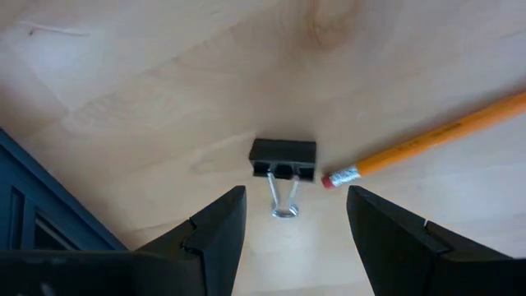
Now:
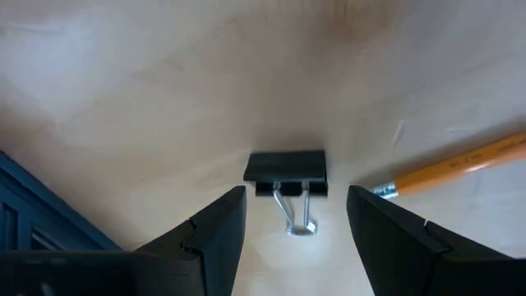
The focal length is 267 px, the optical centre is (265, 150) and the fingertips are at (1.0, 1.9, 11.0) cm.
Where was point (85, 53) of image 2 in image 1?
[103, 53]
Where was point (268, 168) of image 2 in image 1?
[267, 152]
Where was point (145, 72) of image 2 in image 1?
[153, 70]
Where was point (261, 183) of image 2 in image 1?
[259, 165]
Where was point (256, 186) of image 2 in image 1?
[254, 167]
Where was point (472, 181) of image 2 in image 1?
[416, 162]
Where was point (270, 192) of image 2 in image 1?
[265, 175]
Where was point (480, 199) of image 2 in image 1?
[426, 178]
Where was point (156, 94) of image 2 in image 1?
[162, 88]
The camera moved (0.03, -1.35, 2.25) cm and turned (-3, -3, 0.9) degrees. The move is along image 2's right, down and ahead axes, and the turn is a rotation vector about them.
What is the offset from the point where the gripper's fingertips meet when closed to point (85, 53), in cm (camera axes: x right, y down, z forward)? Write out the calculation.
Same point in image 1: (103, 53)
Lens distortion: small
Corrected for the turn = (103, 53) rotated by (3, 3, -0.9) degrees = (117, 43)
Parallax in x = 117 − 85 = 32 px
Pixels from centre = 117 − 265 = -148 px
Depth = (focal length × move right − pixels from centre × move ahead) ÷ parallax = (267 × 0.03 − (-148) × 2.25) ÷ 32 = (8.01 − (-333)) ÷ 32 = 341.01 ÷ 32 = 10.7 cm
Right of the camera = (x − centre x) × depth ÷ focal length = (85 − 265) × 10.7 ÷ 267 = -7.2 cm
Down from the camera = (y − centre y) × depth ÷ focal length = (53 − 150) × 10.7 ÷ 267 = -3.9 cm
From the fingertips = (right, down, depth) − fingertips = (-7.2, -3.9, 10.7) − (1.0, 1.9, 11.0) = (-8.2, -5.8, -0.3) cm
Between the fingers? no
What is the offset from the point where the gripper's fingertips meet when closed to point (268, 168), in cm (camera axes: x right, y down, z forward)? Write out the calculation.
Same point in image 1: (267, 152)
Lens distortion: small
Corrected for the turn = (267, 152) rotated by (3, 3, -0.9) degrees = (281, 138)
Parallax in y = 138 − 168 = -30 px
Pixels from centre = 138 − 150 = -12 px
Depth = (focal length × move down − pixels from centre × move ahead) ÷ parallax = (267 × (-1.35) − (-12) × 2.25) ÷ (-30) = (-360.45 − (-27)) ÷ (-30) = -333.45 ÷ (-30) = 11.1 cm
Right of the camera = (x − centre x) × depth ÷ focal length = (268 − 265) × 11.1 ÷ 267 = 0.1 cm
Down from the camera = (y − centre y) × depth ÷ focal length = (168 − 150) × 11.1 ÷ 267 = 0.7 cm
From the fingertips = (right, down, depth) − fingertips = (0.1, 0.7, 11.1) − (1.0, 1.9, 11.0) = (-0.9, -1.2, 0.1) cm
Between the fingers? maybe
